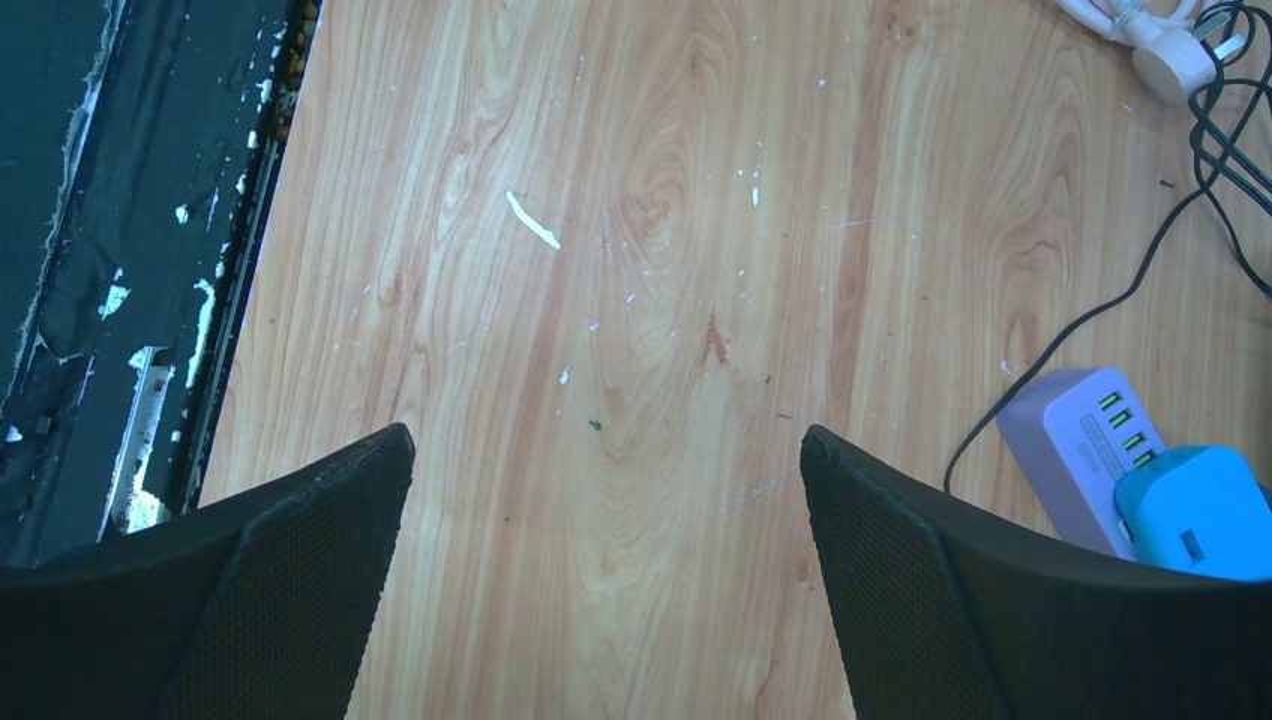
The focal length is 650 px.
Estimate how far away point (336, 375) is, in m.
0.27
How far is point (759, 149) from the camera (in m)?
0.31
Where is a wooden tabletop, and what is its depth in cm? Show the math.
Position in the image: (600, 300)
Edge pixels: (236, 360), (1031, 360)
Apparent size = 1031 - 236 = 795 px
Physical size ≈ 37.0 cm
Depth = focal length × physical size / apparent size = 650 × 37.0 / 795 = 30.3 cm
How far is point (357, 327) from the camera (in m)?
0.28
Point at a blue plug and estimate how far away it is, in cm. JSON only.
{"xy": [1197, 507], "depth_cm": 27.5}
